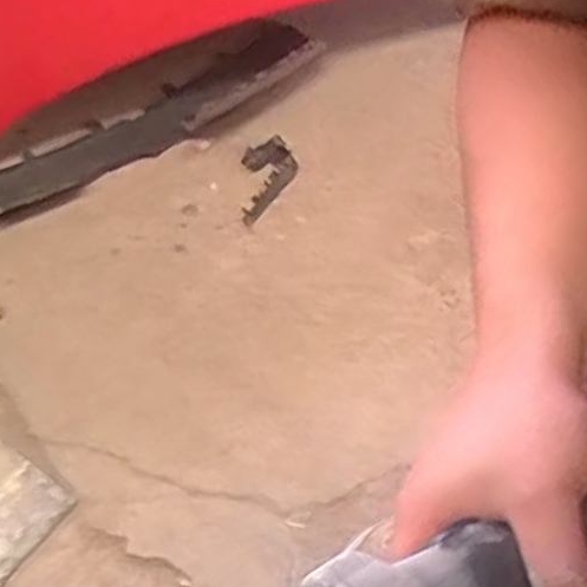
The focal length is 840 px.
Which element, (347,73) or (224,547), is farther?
(347,73)

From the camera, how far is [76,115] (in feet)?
5.988

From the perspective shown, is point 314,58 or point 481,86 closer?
point 481,86

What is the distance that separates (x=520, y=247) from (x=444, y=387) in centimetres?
112.7

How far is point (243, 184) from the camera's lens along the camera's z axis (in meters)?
1.776

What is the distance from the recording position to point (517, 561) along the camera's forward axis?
1.085ft

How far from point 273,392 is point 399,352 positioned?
0.833 feet

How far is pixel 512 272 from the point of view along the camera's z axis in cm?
38.7

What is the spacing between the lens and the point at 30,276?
1616 millimetres

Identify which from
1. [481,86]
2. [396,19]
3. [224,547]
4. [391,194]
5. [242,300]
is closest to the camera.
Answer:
[481,86]

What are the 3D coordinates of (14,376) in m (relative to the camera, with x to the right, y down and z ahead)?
(-0.508, 0.150, 1.516)

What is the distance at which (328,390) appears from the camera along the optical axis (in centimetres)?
150.2

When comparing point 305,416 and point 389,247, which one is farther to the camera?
point 389,247

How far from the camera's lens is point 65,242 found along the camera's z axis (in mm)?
1653

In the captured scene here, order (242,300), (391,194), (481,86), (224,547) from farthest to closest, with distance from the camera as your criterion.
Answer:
(391,194) → (242,300) → (224,547) → (481,86)

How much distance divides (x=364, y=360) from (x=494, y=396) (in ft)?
3.930

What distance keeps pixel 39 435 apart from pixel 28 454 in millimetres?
39

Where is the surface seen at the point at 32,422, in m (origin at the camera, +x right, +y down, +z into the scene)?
(-0.464, 0.228, 1.473)

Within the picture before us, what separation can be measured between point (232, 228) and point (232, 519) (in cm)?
60.5

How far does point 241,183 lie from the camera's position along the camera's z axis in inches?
70.03

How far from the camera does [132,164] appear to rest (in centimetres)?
179.4

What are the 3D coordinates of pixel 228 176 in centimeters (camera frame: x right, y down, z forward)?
(-13.7, -24.4, 178.6)

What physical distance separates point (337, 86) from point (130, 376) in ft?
2.934
